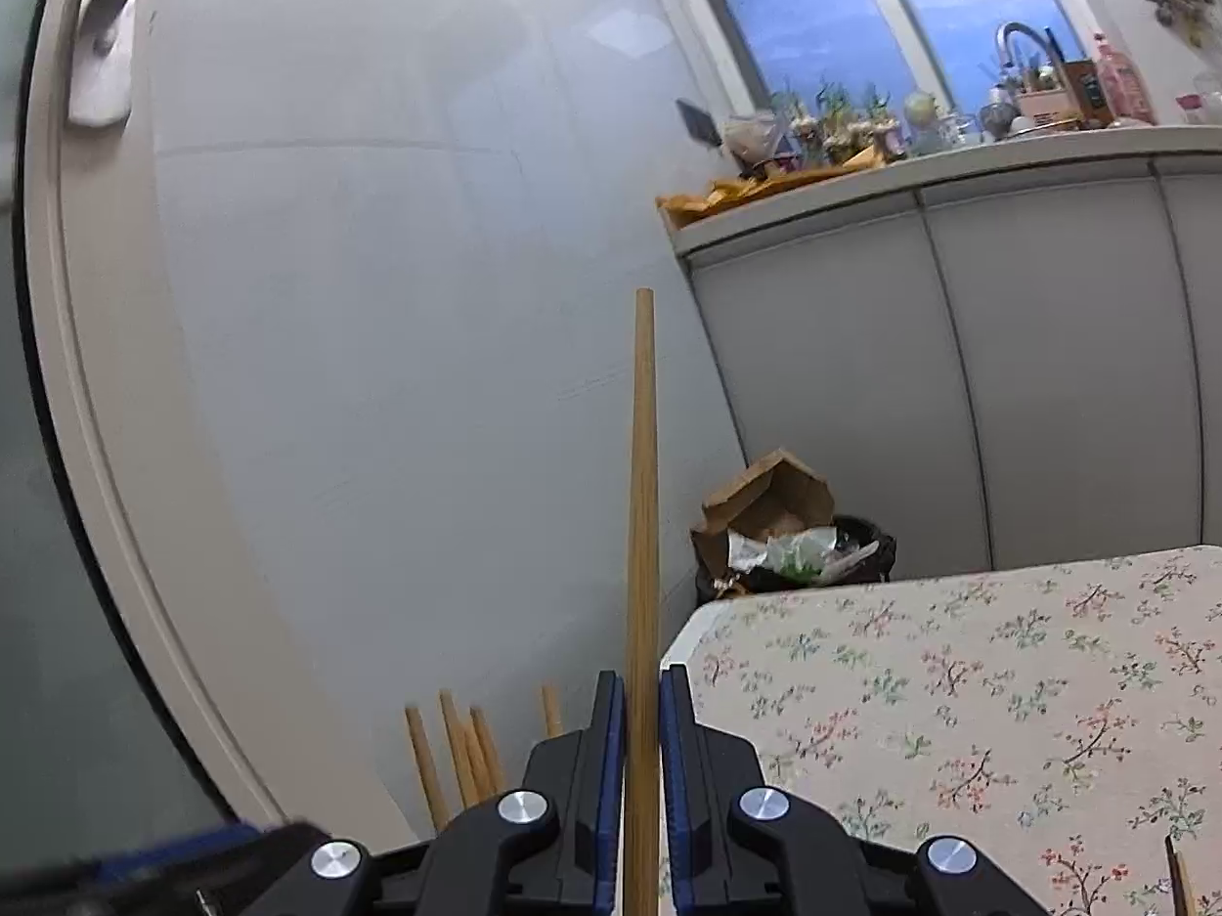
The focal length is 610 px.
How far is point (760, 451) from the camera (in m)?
1.017
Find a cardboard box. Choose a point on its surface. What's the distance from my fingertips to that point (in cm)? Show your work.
Where the fingertips would meet: pixel (648, 708), depth ≈ 12.9 cm
Cardboard box: pixel (777, 497), depth ≈ 88.8 cm
Forward = object depth - fingertip depth = 88.8 - 12.9 = 75.9 cm
Right of the fingertips ≈ 19.9 cm
Down from the fingertips ≈ -10.5 cm
Total distance = √(forward² + right² + down²) = √(75.9² + 19.9² + (-10.5)²) = 79.2 cm
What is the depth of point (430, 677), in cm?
48.3
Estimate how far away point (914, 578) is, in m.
0.962
